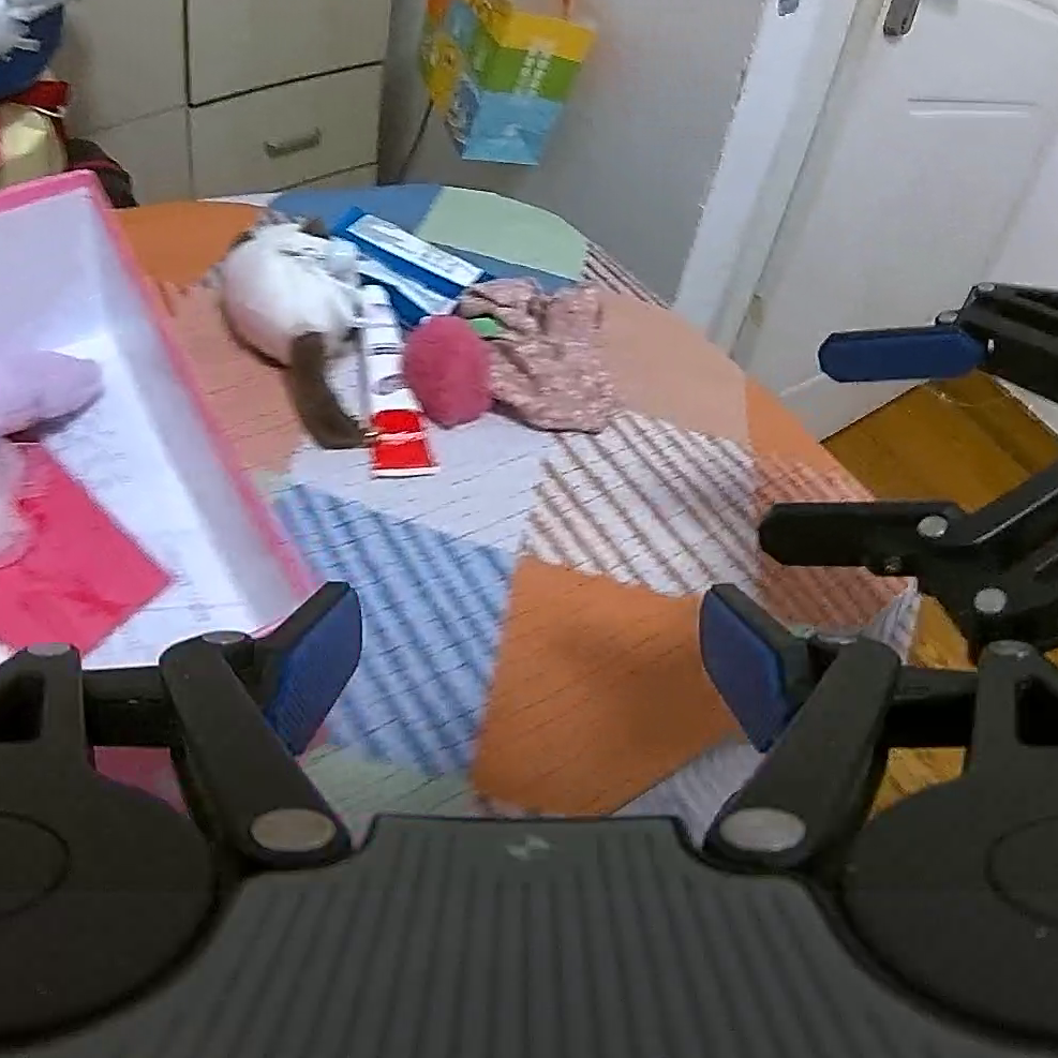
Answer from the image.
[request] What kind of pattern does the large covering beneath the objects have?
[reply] It has a patchwork pattern of plain and striped patches.
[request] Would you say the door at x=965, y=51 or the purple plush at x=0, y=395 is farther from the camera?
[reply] Of the two, the door at x=965, y=51 and the purple plush at x=0, y=395, the farther is the door.
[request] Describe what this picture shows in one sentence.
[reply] Black gripper jaws with blue pads reach over a patchwork-covered surface holding a plush toy, a tube, a fuzzy ball, a crumpled cloth and an open box, with a door and cabinets behind.
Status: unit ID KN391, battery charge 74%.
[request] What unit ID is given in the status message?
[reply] KN391
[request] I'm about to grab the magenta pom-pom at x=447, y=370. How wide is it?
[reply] The magenta pom-pom at x=447, y=370 is roughly 4.5 cm across.
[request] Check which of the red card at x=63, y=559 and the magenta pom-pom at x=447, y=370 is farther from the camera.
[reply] In this photo, of the red card at x=63, y=559 and the magenta pom-pom at x=447, y=370, the more distant one is the magenta pom-pom.
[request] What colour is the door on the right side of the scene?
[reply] The door is white.
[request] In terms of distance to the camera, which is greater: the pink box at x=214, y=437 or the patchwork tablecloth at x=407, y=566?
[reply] Of the pink box at x=214, y=437 and the patchwork tablecloth at x=407, y=566, the more distant from the viewpoint is the patchwork tablecloth.
